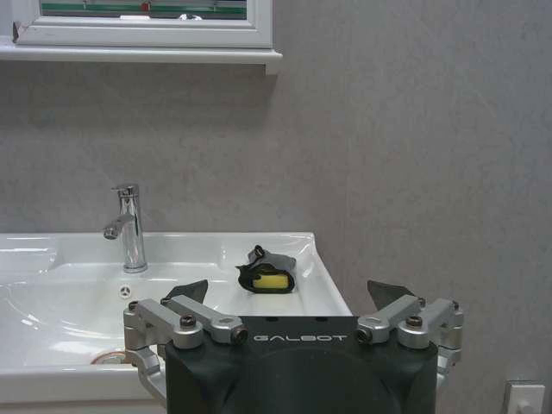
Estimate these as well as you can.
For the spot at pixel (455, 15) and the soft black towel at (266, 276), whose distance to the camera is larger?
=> That would be the spot at pixel (455, 15).
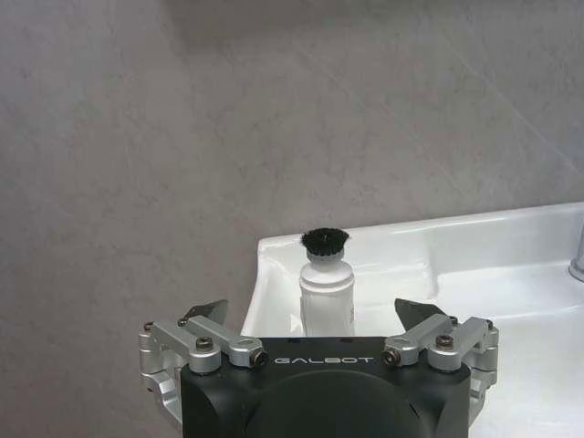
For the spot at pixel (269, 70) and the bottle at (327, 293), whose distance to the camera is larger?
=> That would be the spot at pixel (269, 70).
